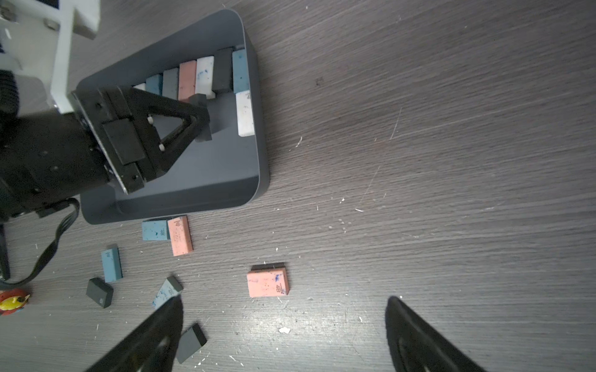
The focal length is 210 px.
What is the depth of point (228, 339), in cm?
25.4
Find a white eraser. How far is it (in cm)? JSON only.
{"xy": [243, 97], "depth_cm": 23.6}
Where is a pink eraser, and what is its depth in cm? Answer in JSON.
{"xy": [268, 282], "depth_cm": 22.6}
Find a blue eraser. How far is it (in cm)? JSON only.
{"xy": [110, 257], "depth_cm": 31.7}
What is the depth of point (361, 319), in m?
0.20
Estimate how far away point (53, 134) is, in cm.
13.3
